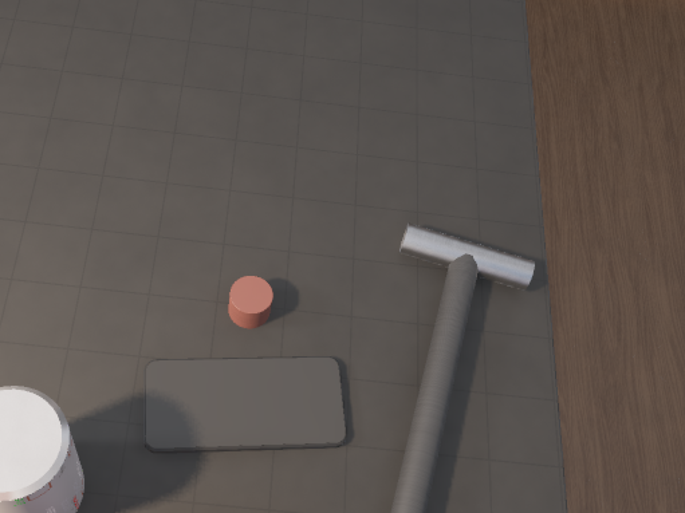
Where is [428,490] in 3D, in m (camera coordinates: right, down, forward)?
(0.063, 0.171, 0.646)

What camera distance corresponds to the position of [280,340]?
0.711 meters

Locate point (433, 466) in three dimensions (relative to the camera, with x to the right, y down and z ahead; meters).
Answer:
(0.067, 0.156, 0.656)

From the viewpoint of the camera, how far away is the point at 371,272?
75.8 cm

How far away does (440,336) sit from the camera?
2.331 feet

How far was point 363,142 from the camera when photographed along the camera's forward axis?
0.828 metres

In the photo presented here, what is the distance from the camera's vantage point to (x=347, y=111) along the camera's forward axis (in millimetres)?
844

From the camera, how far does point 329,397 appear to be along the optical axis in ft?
2.244

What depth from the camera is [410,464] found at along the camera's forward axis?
652mm

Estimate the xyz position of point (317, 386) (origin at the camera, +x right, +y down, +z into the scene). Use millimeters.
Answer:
(-20, 101, 687)

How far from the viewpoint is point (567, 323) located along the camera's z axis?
1.515 m

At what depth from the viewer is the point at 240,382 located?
0.678 m
